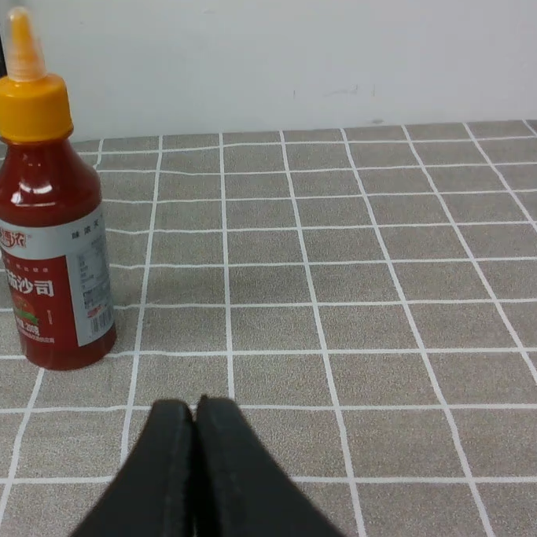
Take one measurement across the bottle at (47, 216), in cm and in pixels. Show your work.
Physical span: about 17.4 cm
Edges: (23, 9), (65, 369)
Apparent span = sqrt((65 - 23)^2 + (369 - 9)^2) = 362 px
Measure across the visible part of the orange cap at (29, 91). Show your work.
Physical span: about 5.4 cm
Edges: (18, 7), (37, 142)
Apparent span = sqrt((37 - 18)^2 + (142 - 7)^2) = 136 px
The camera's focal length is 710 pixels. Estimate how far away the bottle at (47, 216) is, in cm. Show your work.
Depth = focal length * physical span / apparent span = 710 * 17.4 / 362 = 34.1 cm
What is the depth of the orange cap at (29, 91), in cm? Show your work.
Depth = focal length * physical span / apparent span = 710 * 5.4 / 136 = 28.2 cm
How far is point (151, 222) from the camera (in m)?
0.483
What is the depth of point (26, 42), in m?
0.295
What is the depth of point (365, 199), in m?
0.492
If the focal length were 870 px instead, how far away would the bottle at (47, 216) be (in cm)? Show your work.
Depth = focal length * physical span / apparent span = 870 * 17.4 / 362 = 41.8 cm
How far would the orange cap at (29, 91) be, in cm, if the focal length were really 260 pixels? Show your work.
Depth = focal length * physical span / apparent span = 260 * 5.4 / 136 = 10.3 cm
